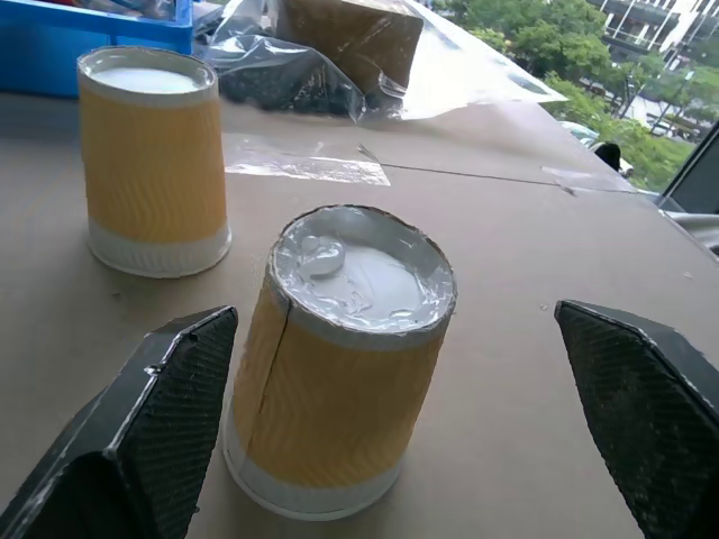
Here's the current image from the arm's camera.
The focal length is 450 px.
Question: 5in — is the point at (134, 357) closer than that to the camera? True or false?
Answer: true

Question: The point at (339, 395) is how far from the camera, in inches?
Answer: 4.5in

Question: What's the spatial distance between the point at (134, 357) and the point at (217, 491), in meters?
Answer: 0.096m

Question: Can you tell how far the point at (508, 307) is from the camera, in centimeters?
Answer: 24.9cm

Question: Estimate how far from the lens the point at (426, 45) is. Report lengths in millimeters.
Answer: 485mm

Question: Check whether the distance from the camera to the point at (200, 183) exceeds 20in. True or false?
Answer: false

